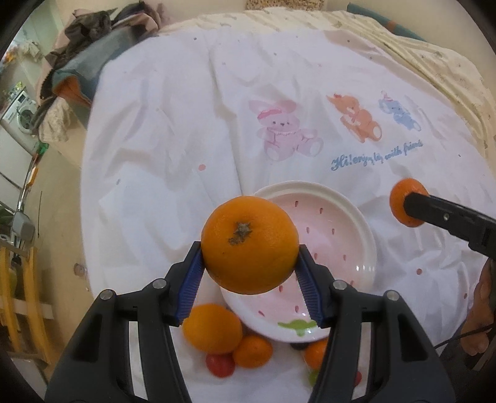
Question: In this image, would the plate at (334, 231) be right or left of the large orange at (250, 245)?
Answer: right

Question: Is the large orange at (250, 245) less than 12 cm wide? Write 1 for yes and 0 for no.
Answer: 1

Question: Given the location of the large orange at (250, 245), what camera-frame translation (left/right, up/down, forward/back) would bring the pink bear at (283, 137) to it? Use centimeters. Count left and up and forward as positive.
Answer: [5.6, -12.5, -20.8]

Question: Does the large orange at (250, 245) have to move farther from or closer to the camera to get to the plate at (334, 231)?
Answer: farther

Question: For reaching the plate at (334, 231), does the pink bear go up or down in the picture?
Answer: down

